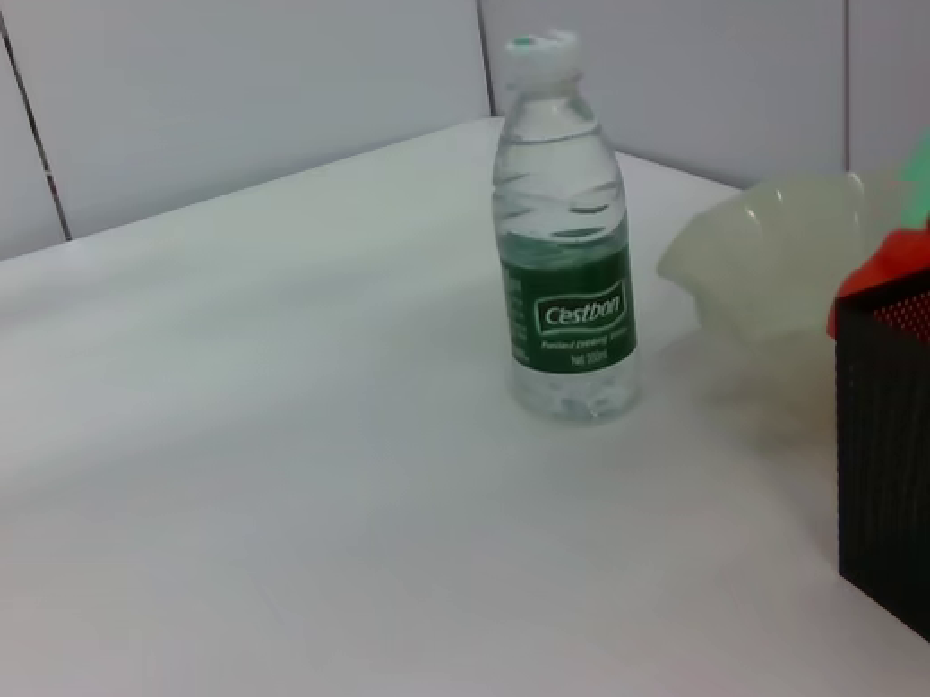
d(the bottle @ (x=561, y=258), the fruit plate @ (x=775, y=278))	15.8 cm
the bottle actual length	17.8 cm
the bottle measured width	5.8 cm
